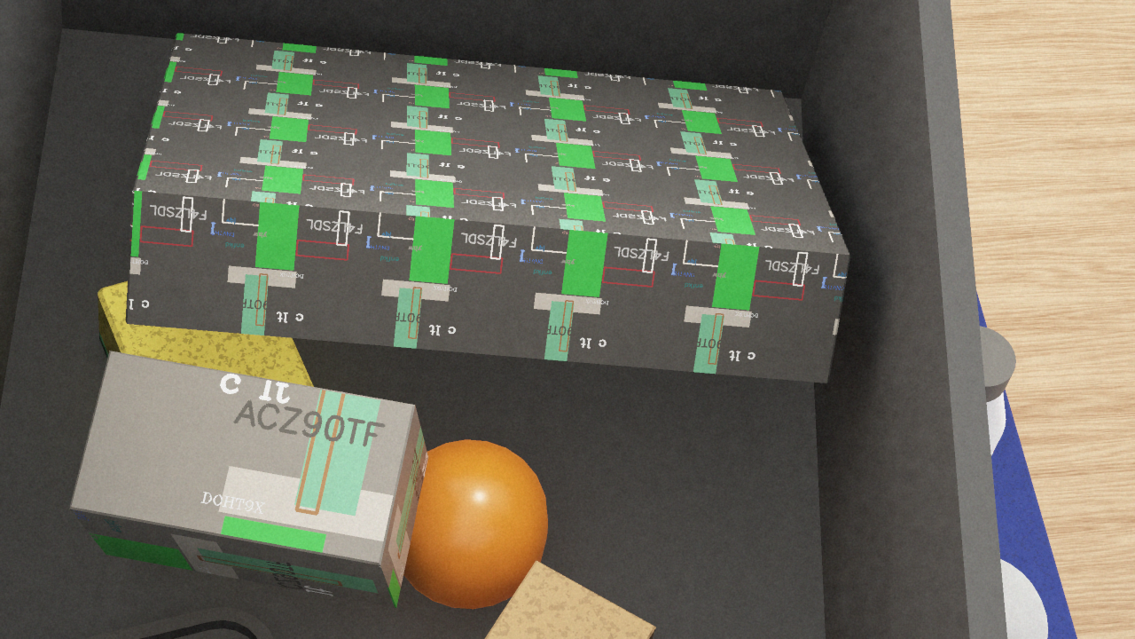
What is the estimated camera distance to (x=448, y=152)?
3.654 ft

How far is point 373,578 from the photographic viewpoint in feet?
3.35

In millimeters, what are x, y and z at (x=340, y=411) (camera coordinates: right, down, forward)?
(-90, 36, 1015)

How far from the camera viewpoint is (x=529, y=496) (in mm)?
1089

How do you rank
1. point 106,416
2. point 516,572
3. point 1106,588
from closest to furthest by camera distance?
1. point 106,416
2. point 516,572
3. point 1106,588

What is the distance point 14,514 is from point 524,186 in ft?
0.87

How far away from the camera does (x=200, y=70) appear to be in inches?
46.26

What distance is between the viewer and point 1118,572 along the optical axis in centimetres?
225.7

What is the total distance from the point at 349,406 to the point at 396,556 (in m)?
0.07

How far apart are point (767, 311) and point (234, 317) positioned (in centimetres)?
21.9

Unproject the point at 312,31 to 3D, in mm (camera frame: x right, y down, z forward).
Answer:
(-126, -143, 1276)

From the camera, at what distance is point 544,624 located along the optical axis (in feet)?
3.38

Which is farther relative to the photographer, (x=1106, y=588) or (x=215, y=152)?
(x=1106, y=588)

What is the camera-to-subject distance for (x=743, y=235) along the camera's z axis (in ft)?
3.49

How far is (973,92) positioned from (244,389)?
1635 mm

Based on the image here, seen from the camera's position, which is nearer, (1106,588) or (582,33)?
(582,33)

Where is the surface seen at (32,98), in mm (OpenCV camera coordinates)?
(-244, -100, 1174)

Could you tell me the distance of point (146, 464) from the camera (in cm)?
101.0

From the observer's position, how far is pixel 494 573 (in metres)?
1.08

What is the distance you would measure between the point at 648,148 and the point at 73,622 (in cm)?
32.5

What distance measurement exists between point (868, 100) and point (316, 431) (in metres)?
0.30

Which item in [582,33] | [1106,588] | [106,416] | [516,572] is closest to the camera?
[106,416]
